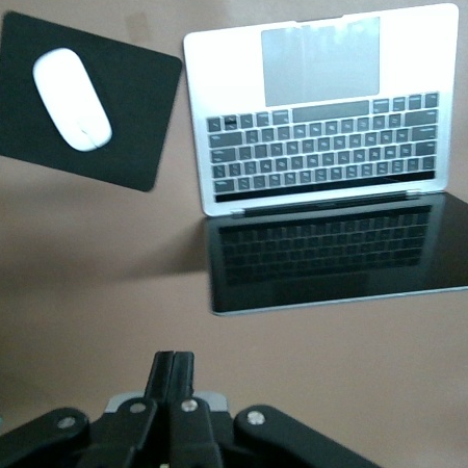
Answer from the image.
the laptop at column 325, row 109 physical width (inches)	8.2
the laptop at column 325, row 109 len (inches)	11.9
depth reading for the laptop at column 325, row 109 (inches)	18.4
